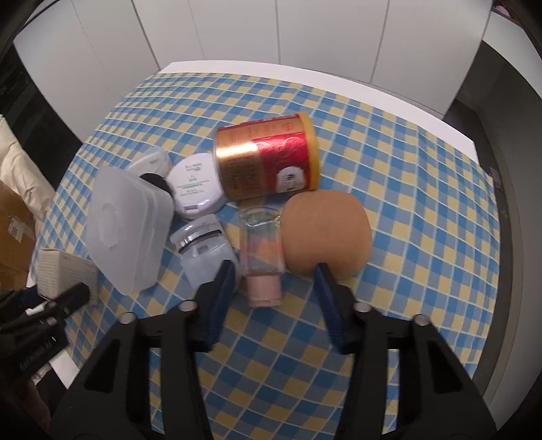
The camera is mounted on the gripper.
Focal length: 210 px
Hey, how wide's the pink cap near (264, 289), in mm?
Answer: About 19 mm across.
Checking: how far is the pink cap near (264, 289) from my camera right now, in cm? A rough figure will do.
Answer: 11 cm.
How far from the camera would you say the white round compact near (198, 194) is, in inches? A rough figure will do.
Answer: Somewhere near 6 in.
